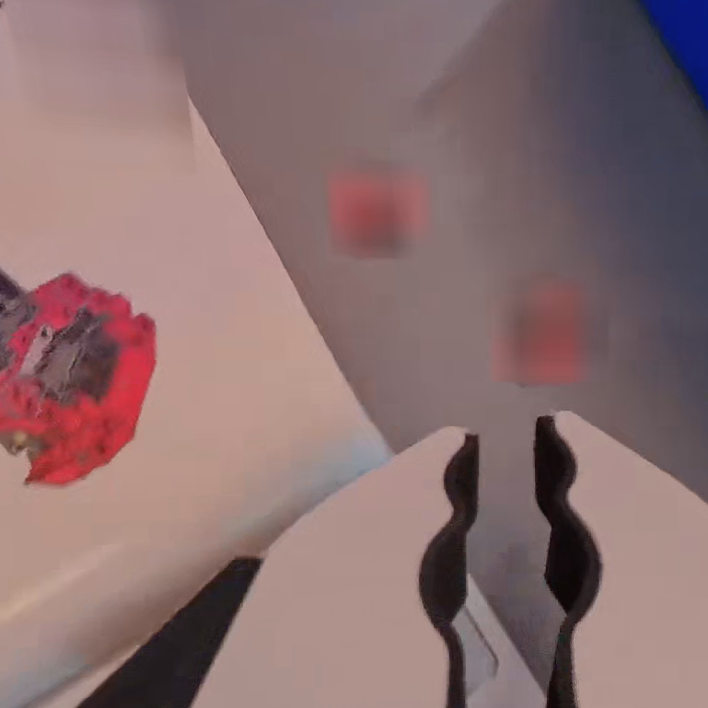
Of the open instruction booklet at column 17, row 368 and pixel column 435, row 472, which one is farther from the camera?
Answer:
The open instruction booklet at column 17, row 368.
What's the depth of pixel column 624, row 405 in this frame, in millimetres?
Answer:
170 mm.
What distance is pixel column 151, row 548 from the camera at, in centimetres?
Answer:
17.0 cm.
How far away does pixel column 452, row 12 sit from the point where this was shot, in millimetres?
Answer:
206 mm.
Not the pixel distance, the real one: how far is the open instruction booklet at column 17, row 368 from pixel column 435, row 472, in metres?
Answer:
0.121 m.
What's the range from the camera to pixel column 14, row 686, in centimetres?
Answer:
17.9 cm.
